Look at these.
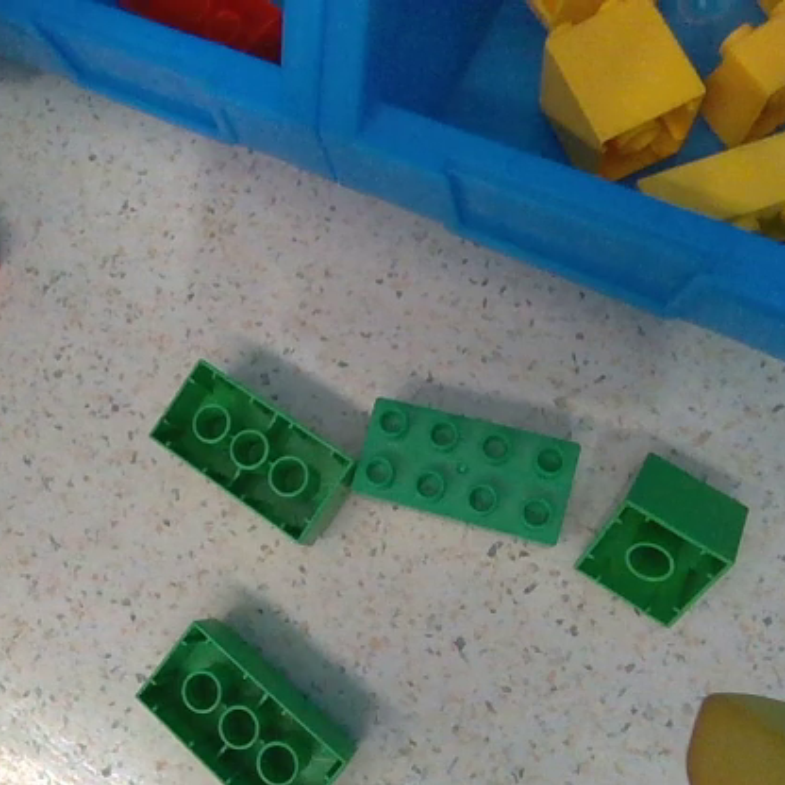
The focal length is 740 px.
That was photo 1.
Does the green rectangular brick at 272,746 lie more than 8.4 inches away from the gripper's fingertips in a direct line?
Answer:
No.
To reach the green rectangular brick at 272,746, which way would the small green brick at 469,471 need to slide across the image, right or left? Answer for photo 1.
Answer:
Left.
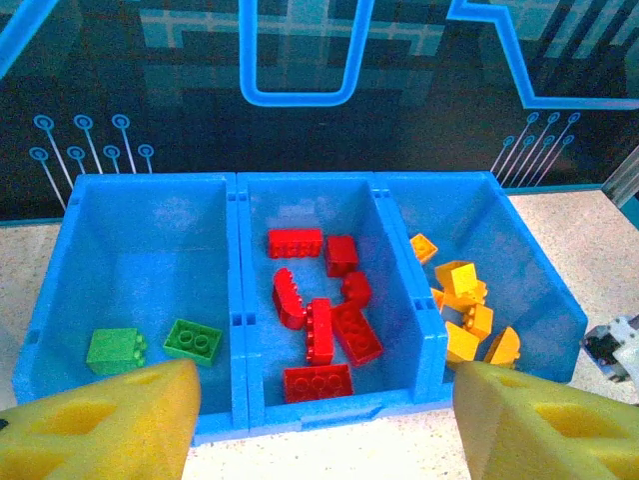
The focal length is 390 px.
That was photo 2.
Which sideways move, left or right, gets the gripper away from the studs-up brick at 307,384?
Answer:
Right.
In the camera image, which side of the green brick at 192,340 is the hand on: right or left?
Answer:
Right.
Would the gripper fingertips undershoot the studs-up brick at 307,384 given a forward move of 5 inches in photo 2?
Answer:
Yes.
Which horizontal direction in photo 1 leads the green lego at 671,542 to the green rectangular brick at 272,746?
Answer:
Left.
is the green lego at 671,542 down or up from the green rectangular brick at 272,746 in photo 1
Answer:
Up.
